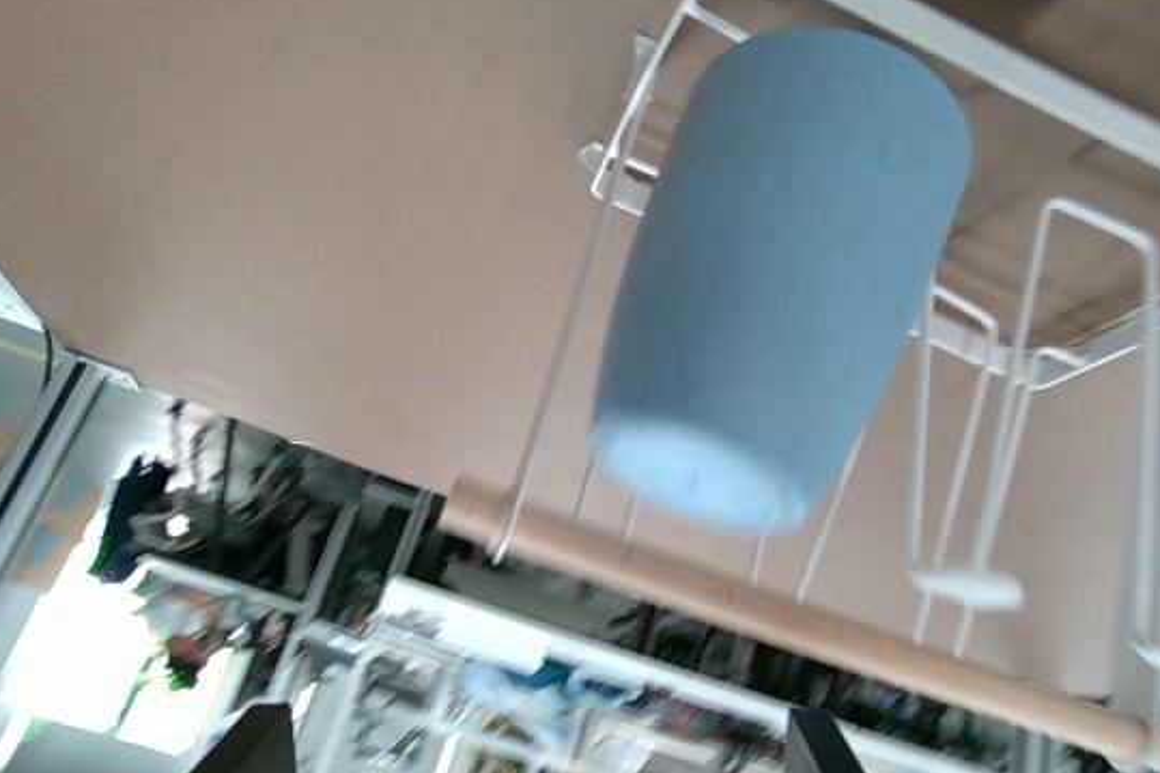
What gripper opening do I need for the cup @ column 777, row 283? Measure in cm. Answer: Approximately 6.7cm
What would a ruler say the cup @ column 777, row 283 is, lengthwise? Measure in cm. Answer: Approximately 11.9cm
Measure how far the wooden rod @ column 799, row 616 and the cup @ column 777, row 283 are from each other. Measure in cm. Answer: Approximately 10.9cm
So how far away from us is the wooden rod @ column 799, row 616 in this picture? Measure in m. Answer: Approximately 0.241m
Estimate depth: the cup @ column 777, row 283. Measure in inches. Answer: Approximately 6.8in
